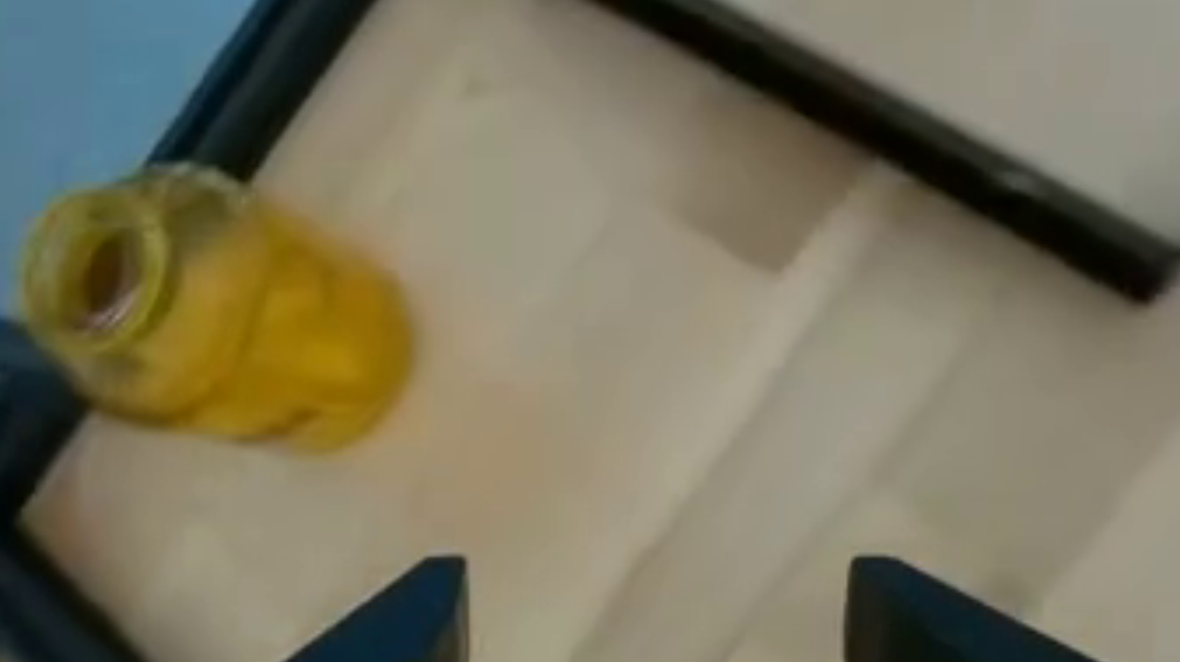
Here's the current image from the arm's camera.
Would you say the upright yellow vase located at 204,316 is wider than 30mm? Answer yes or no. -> Yes.
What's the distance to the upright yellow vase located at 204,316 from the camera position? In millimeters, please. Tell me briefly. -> Roughly 239mm from the viewpoint.
